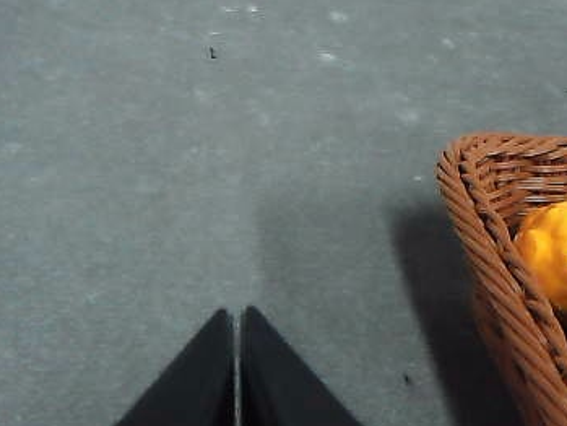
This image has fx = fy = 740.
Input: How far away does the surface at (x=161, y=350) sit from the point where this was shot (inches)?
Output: 10.9 in.
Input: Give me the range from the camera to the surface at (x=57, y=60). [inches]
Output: 17.1 in.
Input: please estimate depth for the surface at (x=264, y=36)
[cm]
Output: 50.8 cm.
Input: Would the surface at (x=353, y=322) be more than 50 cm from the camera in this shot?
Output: No.
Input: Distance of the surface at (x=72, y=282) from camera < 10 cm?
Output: No.
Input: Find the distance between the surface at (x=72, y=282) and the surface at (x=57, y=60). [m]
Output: 0.191 m.
